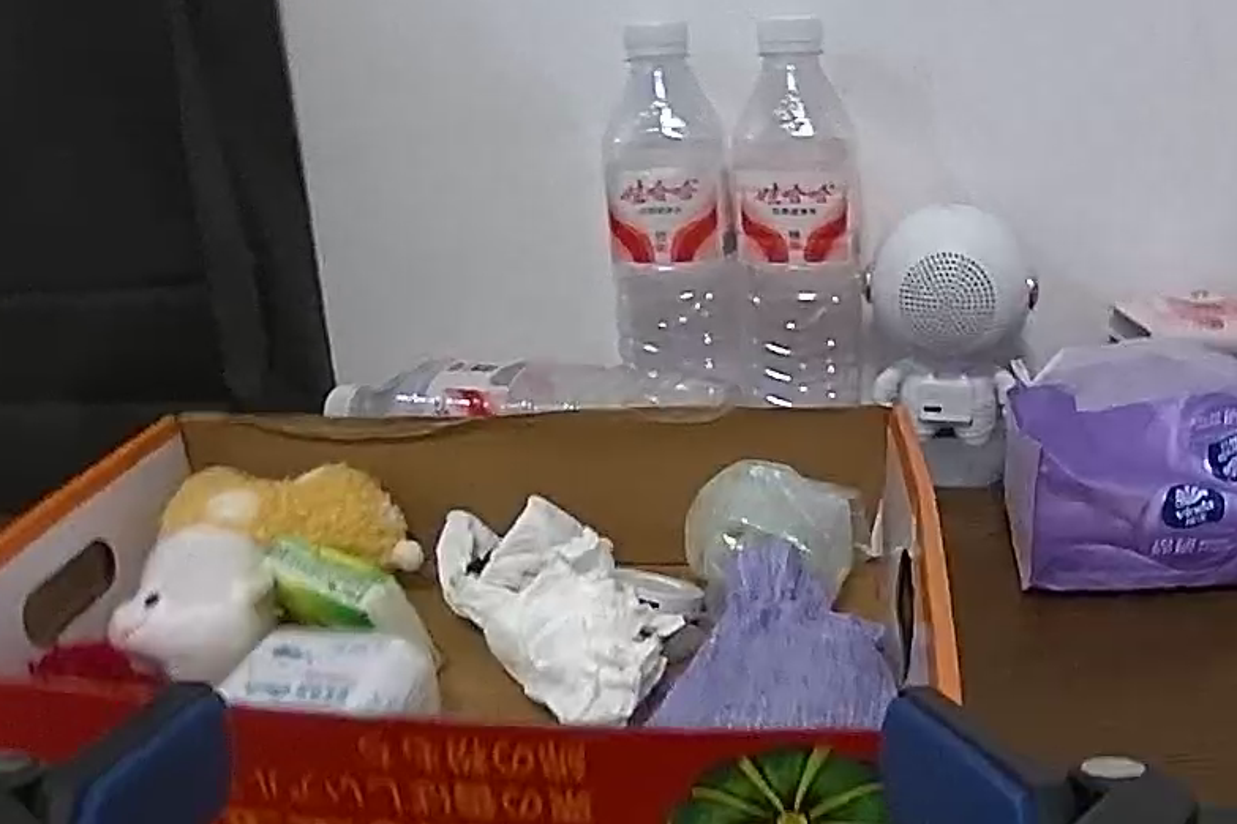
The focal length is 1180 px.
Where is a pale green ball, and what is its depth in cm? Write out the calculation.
Pixel: (762, 510)
Edge pixels: (684, 528), (858, 528)
Size in pixels = 858 - 684 = 174 px
Actual size ~ 6.4 cm
Distance = focal length * actual size / size in pixels = 1180 * 6.4 / 174 = 43.4 cm
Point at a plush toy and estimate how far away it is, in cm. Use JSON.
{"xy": [228, 558], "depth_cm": 43.1}
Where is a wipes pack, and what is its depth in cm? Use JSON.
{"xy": [330, 677], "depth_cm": 34.7}
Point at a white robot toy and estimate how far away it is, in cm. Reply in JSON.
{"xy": [955, 305], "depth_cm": 53.0}
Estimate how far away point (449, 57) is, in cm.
61.2
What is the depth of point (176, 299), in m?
0.560
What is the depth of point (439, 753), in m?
0.281
